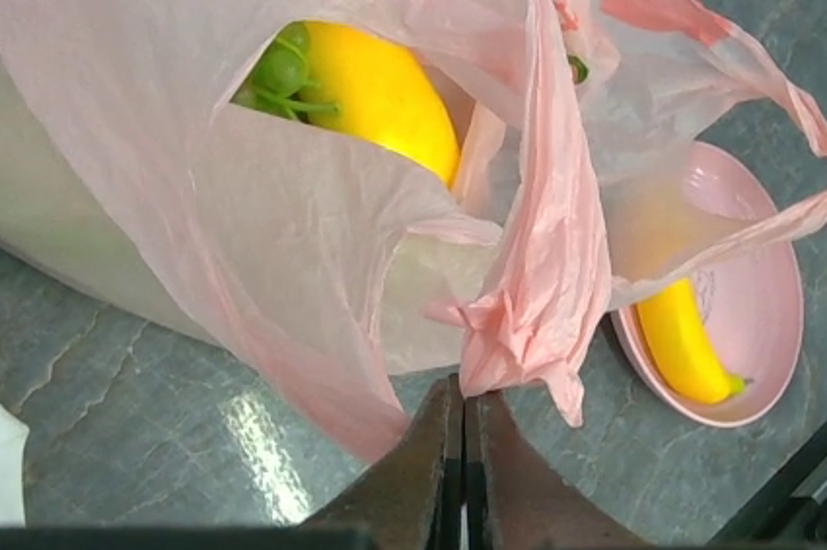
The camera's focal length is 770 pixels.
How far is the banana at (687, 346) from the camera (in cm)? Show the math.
True size ≈ 3.8 cm
Edges: (654, 364), (708, 336)
Size in pixels = sqrt((708 - 654)^2 + (364 - 336)^2) = 61 px
Distance = focal length * true size / size in pixels = 770 * 3.8 / 61 = 48.0 cm
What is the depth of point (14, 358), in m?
0.309
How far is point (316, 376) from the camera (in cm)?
16.8
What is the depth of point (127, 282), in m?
0.319
